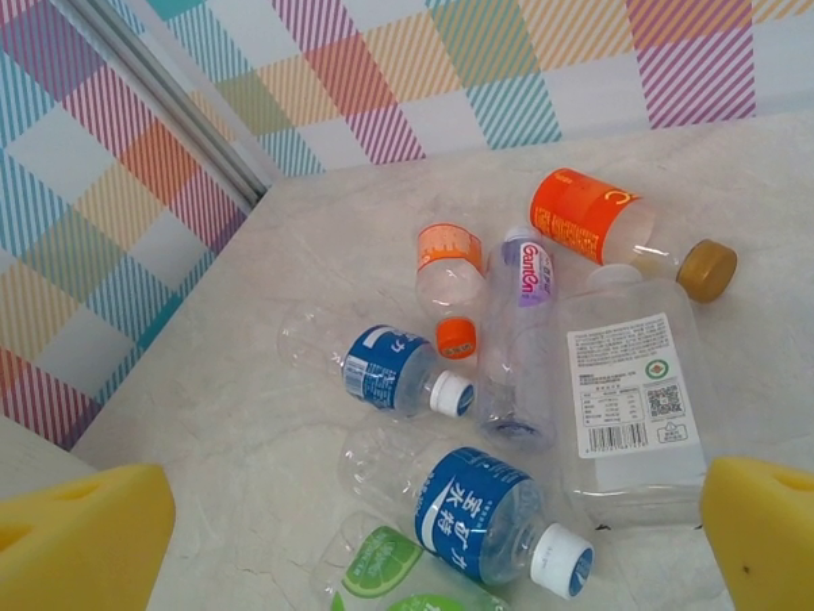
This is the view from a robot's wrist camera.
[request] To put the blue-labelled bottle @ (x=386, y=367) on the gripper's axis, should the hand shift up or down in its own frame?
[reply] down
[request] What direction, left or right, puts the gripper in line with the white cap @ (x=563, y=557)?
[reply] right
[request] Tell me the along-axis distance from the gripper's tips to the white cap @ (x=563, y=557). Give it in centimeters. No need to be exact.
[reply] 11 centimeters
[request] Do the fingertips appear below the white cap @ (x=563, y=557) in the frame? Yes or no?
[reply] no
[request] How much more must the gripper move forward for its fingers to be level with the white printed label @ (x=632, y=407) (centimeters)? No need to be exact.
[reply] 16 centimeters
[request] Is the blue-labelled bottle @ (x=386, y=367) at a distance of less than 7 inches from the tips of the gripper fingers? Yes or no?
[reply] no
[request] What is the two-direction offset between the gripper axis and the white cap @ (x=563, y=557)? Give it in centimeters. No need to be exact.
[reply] right: 7 centimeters, then down: 16 centimeters
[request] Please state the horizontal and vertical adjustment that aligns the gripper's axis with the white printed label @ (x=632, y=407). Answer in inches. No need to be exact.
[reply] right: 4 inches, then down: 4 inches
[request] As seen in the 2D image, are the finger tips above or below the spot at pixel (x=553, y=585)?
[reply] above
